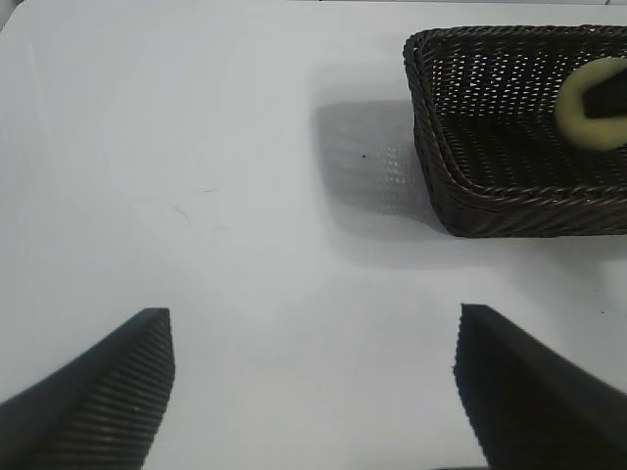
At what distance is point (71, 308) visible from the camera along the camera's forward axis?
37.8 cm

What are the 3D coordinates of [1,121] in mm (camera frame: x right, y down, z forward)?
(-309, -98, 495)

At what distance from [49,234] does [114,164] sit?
0.088m

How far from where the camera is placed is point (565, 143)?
1.623 feet

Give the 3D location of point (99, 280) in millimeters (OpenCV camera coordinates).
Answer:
(-171, 45, 394)

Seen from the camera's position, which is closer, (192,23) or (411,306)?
(411,306)

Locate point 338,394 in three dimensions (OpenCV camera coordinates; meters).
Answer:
(0.013, 0.119, 0.351)

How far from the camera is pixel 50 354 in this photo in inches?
14.04

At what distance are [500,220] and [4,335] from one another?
14.72 inches

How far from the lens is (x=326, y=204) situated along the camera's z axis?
454 mm

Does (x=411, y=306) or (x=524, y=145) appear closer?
(x=411, y=306)

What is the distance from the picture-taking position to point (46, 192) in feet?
1.460

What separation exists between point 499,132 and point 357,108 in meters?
0.146

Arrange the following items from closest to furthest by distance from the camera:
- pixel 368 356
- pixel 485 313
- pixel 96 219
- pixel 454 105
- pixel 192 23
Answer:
pixel 485 313, pixel 368 356, pixel 96 219, pixel 454 105, pixel 192 23

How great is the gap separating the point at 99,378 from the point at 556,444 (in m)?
0.075

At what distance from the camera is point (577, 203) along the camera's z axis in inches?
13.57

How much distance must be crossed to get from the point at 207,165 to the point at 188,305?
0.482 feet

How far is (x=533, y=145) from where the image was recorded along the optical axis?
0.492 metres

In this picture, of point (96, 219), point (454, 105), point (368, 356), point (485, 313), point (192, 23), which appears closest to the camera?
point (485, 313)

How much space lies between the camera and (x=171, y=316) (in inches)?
14.93

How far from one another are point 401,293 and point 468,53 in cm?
22.4

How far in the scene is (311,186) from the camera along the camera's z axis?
46.5 cm
